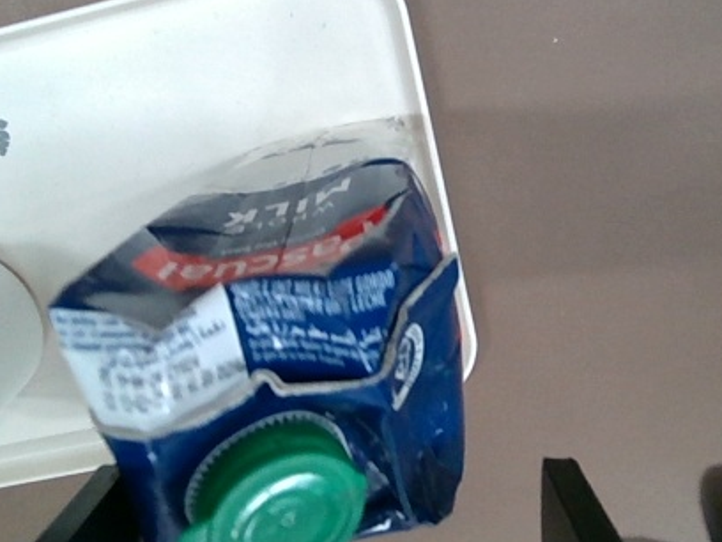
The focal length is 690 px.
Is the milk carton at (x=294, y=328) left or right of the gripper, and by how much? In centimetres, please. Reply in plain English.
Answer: Probably 0.6 centimeters to the left.
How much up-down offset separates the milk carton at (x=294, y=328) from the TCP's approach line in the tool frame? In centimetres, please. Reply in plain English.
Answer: That's 4.5 centimeters up, gripper frame.
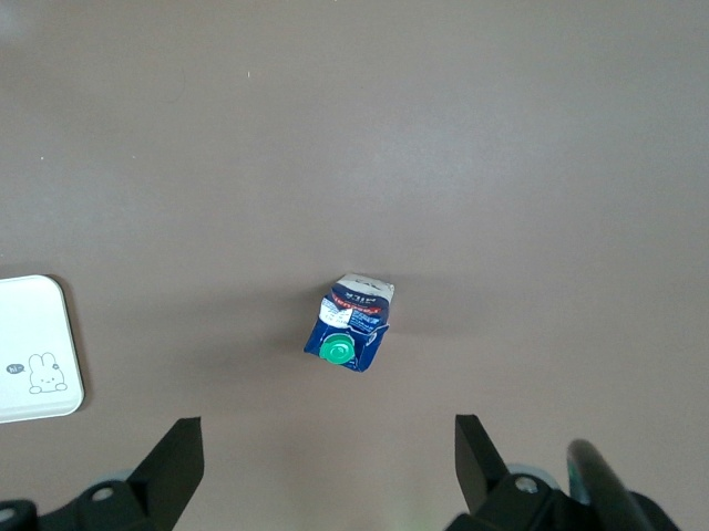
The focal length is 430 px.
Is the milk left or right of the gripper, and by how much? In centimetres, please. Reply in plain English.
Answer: Probably 0.9 centimeters to the right.
